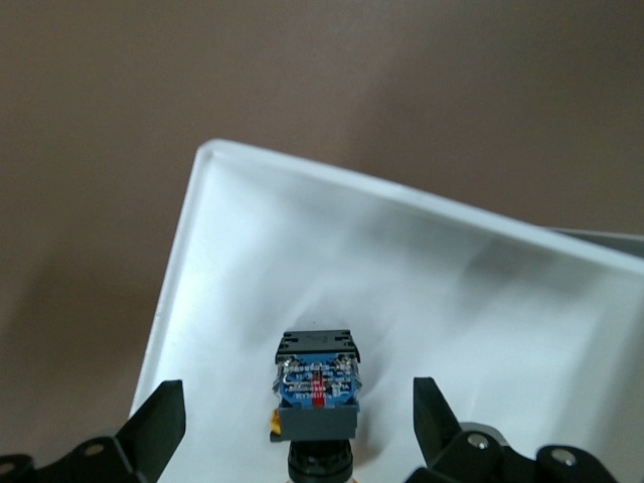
The range from the camera to the spot at [101, 382] is 40.2 cm.
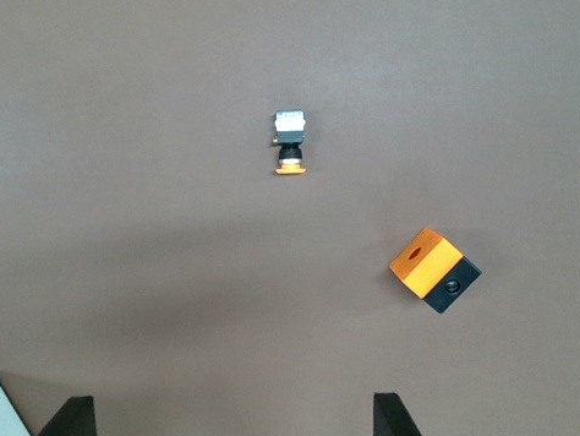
The range from the camera to the spot at [415, 172] is 62.2 cm.
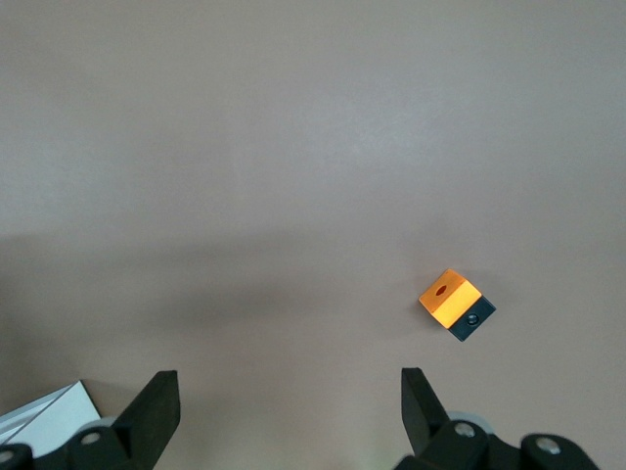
The range from the camera to the spot at [346, 113] is 57.1 cm.
